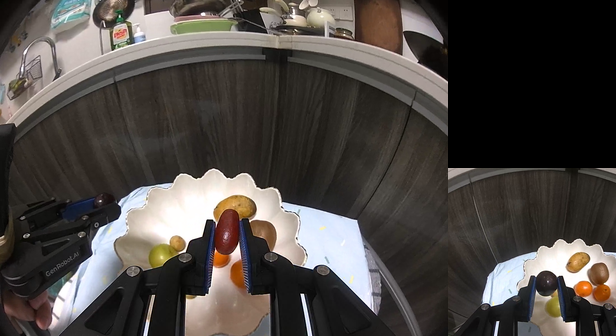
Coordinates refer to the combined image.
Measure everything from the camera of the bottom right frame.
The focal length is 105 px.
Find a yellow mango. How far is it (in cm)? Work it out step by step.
Position in the image: (578, 262)
Endpoints: (568, 271), (586, 253)
Size in pixels = sqrt((586 - 568)^2 + (271 - 253)^2) = 25 px
Real size: about 7.5 cm
Distance from the camera = focal length * real size / size in pixels = 105 * 7.5 / 25 = 31.5 cm
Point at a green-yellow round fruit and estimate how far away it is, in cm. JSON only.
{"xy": [553, 306], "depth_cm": 19.6}
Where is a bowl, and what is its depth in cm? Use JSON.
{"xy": [561, 247], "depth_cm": 30.8}
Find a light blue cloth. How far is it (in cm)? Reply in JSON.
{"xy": [500, 281], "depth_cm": 27.7}
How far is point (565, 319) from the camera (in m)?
0.065
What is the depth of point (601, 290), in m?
0.227
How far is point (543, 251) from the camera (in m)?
0.285
